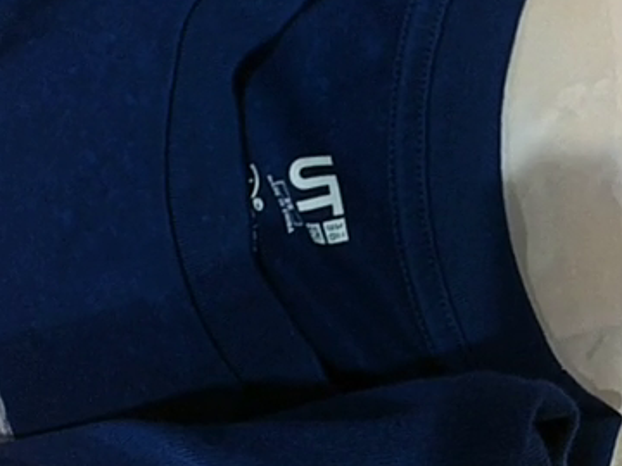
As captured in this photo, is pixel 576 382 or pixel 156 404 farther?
pixel 156 404

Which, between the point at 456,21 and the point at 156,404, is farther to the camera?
the point at 156,404

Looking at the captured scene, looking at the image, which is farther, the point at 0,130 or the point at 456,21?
the point at 0,130

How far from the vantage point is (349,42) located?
0.443ft

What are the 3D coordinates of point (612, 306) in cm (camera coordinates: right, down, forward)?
(7.4, 1.9, 13.2)

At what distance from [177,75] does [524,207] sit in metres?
0.09

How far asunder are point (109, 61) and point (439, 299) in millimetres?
107

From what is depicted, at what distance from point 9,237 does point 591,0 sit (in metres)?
0.17

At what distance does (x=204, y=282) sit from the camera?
15.0 cm

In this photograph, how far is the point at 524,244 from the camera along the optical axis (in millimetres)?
136

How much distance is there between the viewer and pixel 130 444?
0.15 metres

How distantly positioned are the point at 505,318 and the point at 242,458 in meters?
0.07

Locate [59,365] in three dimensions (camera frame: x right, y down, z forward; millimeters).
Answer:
(-77, 39, 166)

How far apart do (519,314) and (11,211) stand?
0.479ft

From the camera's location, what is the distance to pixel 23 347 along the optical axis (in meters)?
0.17

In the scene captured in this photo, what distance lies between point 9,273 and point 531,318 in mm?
150

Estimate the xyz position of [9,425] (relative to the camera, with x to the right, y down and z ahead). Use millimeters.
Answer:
(-103, 63, 175)

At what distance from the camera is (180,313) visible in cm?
15.3

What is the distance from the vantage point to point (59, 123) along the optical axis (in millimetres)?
156

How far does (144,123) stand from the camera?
0.15m

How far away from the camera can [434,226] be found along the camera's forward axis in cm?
13.6
